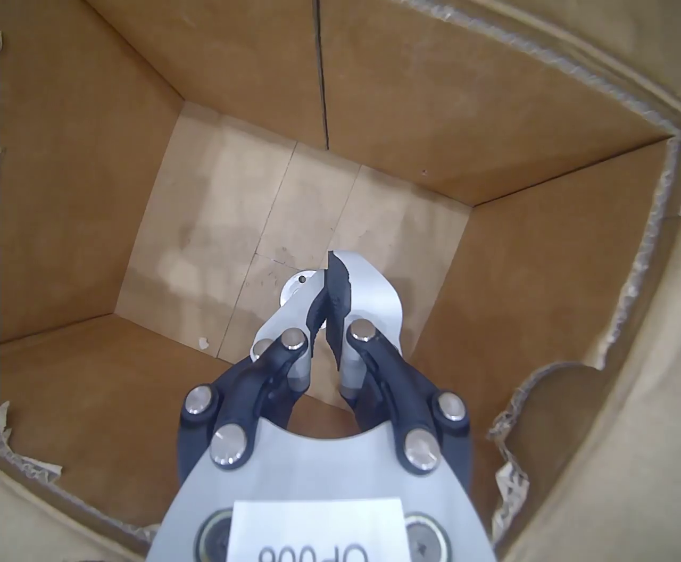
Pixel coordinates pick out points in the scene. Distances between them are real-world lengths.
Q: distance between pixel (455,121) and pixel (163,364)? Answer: 26.6 cm
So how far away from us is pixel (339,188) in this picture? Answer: 23.1 cm
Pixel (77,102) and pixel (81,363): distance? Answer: 17.4 cm
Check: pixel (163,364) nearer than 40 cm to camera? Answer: yes
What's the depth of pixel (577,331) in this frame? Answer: 9.4 cm
